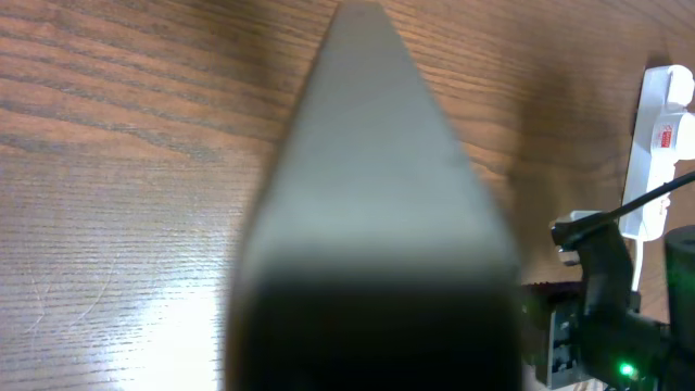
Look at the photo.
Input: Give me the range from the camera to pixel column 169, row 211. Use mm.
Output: That's 227 mm.
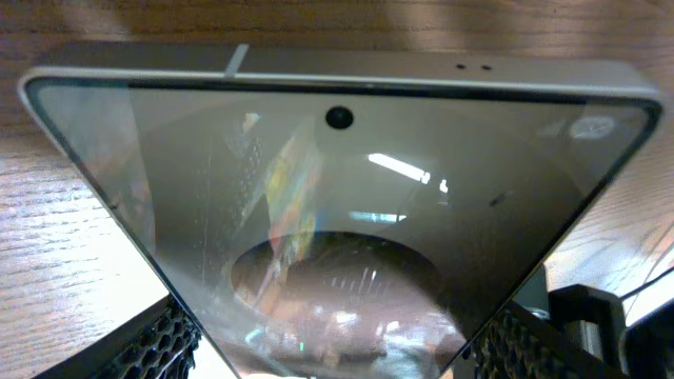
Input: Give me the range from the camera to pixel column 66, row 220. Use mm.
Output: That's 100 mm.
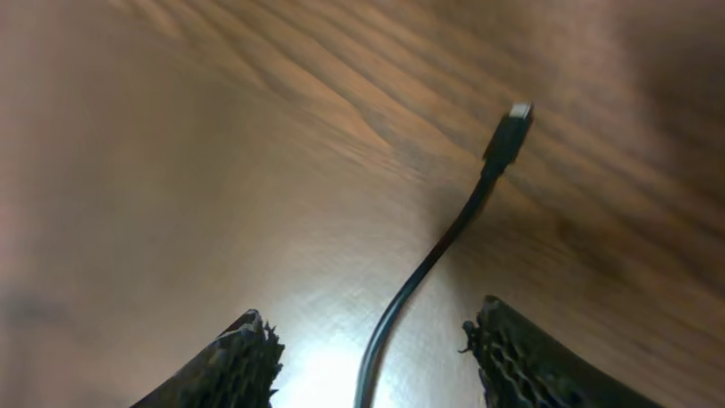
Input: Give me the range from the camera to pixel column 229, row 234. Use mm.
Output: That's 197 mm.
